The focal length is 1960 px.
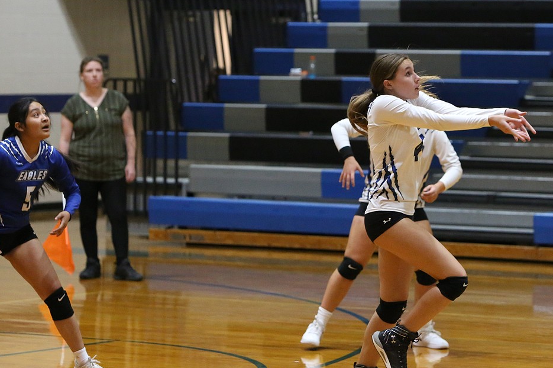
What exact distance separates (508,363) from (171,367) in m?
1.67

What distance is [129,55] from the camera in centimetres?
2347

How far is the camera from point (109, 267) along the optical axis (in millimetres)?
15335

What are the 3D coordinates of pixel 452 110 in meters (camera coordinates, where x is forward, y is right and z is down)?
(7.78, 0.70, -0.29)

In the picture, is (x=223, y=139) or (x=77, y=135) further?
(x=223, y=139)

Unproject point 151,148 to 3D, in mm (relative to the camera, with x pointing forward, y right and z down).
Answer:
(19109, -1225, -349)

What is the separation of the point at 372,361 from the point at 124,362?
1.96 metres

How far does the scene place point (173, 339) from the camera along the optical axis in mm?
10613

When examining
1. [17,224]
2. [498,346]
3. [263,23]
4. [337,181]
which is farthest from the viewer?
[263,23]

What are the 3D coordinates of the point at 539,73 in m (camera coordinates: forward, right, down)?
(18.21, 2.44, -1.03)

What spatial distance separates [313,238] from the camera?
1685cm

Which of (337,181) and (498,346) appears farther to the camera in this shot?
(337,181)

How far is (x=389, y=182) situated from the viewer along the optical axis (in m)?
7.80

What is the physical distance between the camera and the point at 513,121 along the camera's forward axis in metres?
7.12

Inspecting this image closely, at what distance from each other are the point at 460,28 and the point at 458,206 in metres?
3.32

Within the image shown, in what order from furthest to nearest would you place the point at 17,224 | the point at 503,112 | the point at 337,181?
the point at 337,181
the point at 17,224
the point at 503,112

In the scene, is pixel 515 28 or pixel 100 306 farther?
pixel 515 28

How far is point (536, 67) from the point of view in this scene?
1819 cm

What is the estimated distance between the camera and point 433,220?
16.2 m

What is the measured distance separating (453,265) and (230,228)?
9.86 metres

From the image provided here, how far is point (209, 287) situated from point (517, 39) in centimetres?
615

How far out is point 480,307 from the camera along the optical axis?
491 inches

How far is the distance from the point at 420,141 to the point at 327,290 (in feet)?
8.36
